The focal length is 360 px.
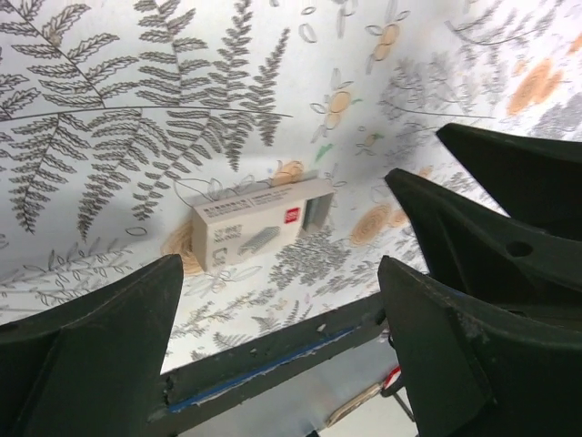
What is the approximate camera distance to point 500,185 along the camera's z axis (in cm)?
20.4

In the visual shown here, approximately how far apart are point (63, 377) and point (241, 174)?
11.1 cm

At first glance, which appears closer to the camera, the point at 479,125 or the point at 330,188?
the point at 330,188

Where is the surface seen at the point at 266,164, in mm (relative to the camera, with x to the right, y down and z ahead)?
(-8, -27, 170)

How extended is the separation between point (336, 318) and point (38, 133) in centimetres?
32.6

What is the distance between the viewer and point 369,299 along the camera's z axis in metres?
0.402

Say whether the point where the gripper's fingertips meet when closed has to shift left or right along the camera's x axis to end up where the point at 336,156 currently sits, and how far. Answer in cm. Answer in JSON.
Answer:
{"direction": "right", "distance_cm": 3.0}

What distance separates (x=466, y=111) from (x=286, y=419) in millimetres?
499

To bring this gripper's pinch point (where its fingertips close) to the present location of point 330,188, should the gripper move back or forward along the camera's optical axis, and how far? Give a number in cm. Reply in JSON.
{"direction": "forward", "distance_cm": 4.1}

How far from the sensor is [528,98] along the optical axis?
29.9 centimetres

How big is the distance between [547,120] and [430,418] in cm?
38.3

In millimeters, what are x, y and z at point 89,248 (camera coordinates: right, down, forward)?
(-78, 11, 142)

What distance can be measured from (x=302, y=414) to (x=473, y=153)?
53.9cm

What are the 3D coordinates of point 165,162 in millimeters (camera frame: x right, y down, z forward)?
(-46, -23, 137)

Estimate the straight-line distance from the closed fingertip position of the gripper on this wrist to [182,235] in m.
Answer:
0.051

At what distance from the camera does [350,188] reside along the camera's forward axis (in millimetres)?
225

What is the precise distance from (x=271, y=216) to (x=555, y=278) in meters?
0.115

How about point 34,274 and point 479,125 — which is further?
point 479,125

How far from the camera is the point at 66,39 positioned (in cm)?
9.5

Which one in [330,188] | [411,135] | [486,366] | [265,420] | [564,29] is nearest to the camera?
[486,366]

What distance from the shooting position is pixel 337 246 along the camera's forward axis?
0.875ft

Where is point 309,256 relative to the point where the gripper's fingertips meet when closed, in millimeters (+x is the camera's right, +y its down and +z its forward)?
(19, 6, 102)

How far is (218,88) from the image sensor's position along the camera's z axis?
0.131 m

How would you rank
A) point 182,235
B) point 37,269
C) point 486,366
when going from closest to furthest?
point 486,366 < point 37,269 < point 182,235

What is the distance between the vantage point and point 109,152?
0.122 m

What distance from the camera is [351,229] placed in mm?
263
